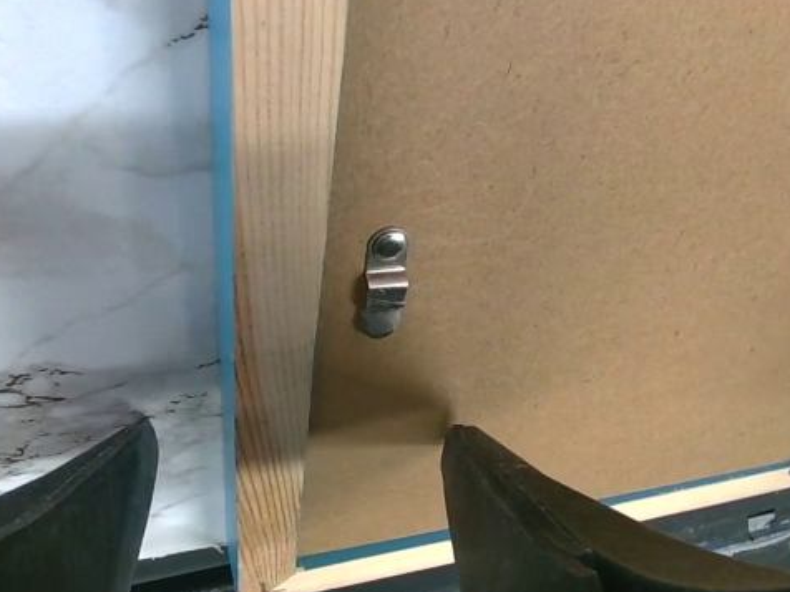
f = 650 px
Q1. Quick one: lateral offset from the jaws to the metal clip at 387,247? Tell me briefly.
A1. That's 0.7 inches right.

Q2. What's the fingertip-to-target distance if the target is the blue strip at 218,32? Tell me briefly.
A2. That's about 3.4 inches.

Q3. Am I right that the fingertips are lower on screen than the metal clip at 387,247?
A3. Yes.

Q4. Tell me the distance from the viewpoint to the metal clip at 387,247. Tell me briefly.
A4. Roughly 4.8 inches from the viewpoint.

